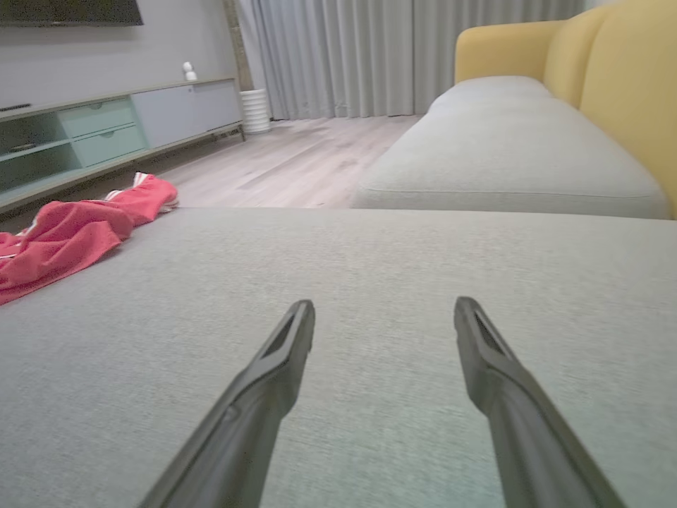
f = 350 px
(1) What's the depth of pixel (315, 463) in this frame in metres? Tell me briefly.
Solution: The camera is 0.166 meters from pixel (315, 463).
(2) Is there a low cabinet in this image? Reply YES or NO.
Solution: YES
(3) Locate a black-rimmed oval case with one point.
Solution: I don't see the black-rimmed oval case anywhere in the frame.
